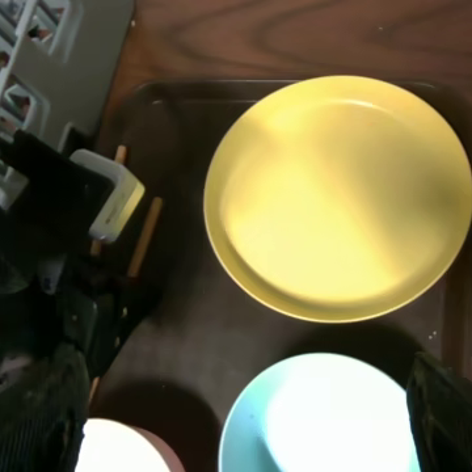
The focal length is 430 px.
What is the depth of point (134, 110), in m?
0.384
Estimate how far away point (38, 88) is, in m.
0.328
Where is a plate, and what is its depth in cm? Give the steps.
Position in the image: (337, 197)
Opposite edges: (338, 76), (338, 321)
Size in the image = 321 − 76 = 245 px
Actual size ≈ 18.3 cm
Depth = focal length × actual size ÷ size in the image = 430 × 18.3 ÷ 245 = 32.1 cm
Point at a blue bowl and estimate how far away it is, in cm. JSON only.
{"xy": [332, 420], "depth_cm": 27.2}
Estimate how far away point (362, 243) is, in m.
0.300
